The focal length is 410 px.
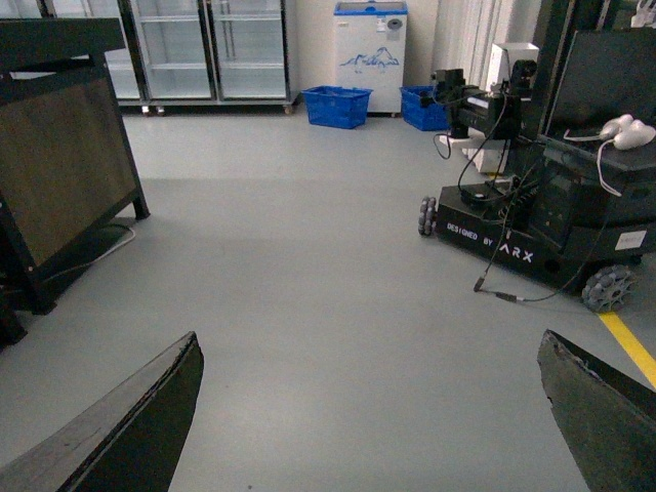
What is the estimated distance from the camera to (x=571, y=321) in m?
1.140

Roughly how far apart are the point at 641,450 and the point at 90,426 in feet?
0.314

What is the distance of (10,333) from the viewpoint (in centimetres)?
110.2

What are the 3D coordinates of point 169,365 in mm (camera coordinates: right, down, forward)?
(-33, 24, 85)

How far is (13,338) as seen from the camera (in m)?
1.106

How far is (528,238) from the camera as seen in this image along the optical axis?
124.6 cm

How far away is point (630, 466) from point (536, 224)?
1.292 metres

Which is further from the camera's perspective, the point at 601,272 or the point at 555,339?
the point at 601,272

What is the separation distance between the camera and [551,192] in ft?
3.687

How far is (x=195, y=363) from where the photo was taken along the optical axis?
0.095m

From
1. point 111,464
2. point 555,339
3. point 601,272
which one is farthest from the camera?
point 601,272

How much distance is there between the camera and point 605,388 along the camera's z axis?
78mm

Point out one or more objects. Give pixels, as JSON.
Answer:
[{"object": "black stand", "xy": [62, 155]}]

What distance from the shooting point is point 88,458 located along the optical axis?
0.205 feet

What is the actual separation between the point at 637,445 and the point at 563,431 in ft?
0.065

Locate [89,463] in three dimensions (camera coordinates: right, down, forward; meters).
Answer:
(-0.037, 0.033, 0.062)
